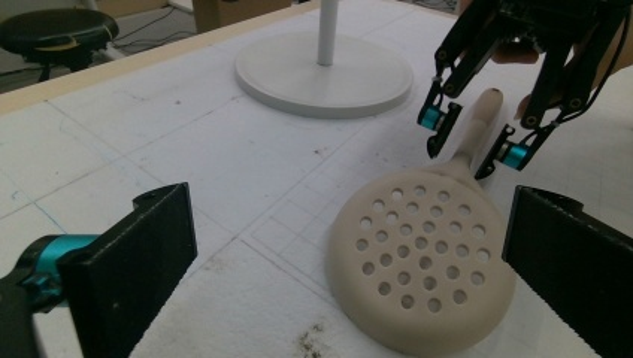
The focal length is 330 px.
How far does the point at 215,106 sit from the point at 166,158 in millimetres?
87

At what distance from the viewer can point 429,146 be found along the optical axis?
22.7 centimetres

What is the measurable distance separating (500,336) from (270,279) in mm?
129

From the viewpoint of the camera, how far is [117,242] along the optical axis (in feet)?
0.20

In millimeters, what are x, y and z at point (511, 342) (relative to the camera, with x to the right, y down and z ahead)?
(103, 87, 170)

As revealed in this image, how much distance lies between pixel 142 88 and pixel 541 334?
1.277 feet

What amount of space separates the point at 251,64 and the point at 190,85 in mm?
72

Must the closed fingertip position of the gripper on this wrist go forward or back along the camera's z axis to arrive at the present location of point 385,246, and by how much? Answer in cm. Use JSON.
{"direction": "forward", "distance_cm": 5.7}

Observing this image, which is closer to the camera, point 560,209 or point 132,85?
point 560,209

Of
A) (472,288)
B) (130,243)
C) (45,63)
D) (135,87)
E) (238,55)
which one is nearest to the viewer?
(130,243)

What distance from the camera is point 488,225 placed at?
0.17 m

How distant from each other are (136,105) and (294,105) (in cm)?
15.4

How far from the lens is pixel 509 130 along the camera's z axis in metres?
0.20

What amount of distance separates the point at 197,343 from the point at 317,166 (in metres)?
0.15

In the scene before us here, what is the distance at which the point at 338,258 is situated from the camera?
176mm

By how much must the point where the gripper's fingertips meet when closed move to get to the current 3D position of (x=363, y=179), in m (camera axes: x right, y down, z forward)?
(0.027, -0.007, 0.143)

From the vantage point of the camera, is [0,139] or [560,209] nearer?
[560,209]

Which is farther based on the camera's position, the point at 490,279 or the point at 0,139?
the point at 0,139

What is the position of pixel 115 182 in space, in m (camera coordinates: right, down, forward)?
(-0.147, 0.003, 0.235)

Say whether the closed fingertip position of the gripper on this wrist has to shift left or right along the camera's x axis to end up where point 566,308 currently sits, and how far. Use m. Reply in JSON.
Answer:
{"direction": "right", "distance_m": 0.047}

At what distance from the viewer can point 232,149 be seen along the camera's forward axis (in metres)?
0.27

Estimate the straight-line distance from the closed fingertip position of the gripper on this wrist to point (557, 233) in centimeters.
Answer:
6.1

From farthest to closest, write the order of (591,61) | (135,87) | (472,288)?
(135,87) → (591,61) → (472,288)

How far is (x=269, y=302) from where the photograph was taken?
0.18 metres

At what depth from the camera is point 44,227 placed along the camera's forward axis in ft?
0.67

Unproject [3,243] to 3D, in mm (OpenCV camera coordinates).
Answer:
(-187, 39, 192)

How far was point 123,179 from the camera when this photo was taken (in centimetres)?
23.8
